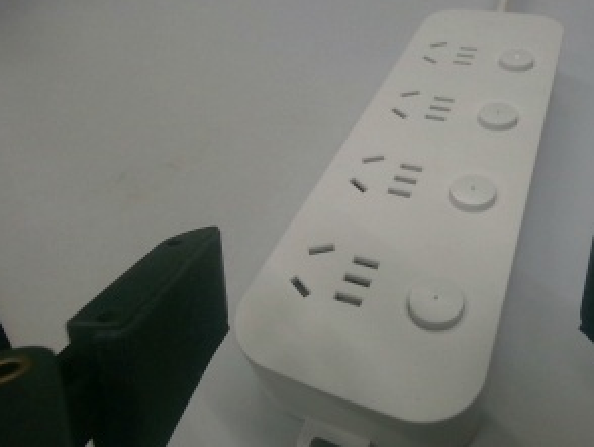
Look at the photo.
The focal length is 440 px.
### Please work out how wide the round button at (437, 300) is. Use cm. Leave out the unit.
1.4

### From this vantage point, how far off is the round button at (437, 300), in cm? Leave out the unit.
11.4

